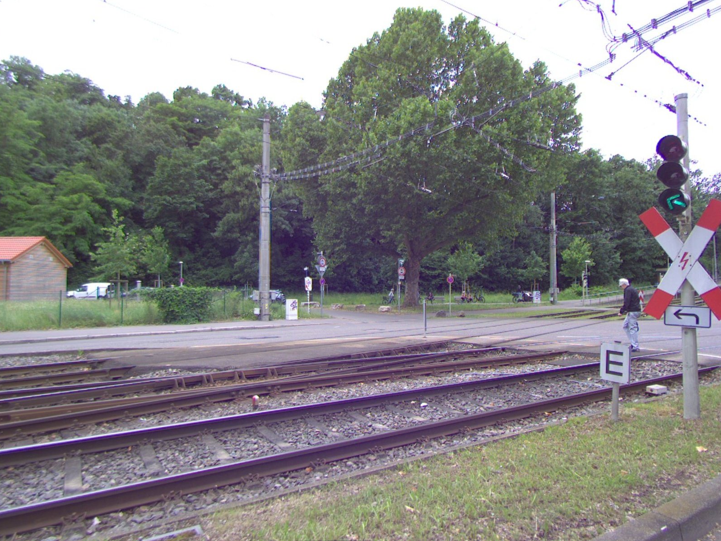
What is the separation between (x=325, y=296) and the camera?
45.9m

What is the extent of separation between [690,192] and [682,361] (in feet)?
256

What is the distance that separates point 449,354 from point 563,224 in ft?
186

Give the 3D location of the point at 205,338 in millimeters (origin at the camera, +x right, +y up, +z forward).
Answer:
(-4820, -2044, 13592)

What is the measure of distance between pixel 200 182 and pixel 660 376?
159ft

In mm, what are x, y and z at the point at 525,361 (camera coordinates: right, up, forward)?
(3946, -2111, 10835)

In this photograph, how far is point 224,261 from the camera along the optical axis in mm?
52376

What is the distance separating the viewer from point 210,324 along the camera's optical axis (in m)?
19.8

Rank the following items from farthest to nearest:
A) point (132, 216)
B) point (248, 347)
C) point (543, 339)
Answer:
point (132, 216) → point (543, 339) → point (248, 347)

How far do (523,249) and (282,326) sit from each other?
47.5m

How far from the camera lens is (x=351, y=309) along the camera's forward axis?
107 feet

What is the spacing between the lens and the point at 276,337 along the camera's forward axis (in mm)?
13895

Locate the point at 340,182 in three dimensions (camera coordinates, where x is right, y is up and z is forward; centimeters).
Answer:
(-143, 597, 3156)

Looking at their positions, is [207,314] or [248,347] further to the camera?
[207,314]

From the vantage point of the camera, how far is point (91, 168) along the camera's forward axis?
167ft

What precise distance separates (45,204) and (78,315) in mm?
33242

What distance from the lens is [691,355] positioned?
10.0m

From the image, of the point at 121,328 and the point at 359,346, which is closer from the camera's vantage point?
the point at 359,346

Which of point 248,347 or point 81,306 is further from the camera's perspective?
point 81,306

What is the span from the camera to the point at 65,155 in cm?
5481

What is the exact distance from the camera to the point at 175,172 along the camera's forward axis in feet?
160

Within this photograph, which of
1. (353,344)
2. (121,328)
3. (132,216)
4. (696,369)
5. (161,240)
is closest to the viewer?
(696,369)

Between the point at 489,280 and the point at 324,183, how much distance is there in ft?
115
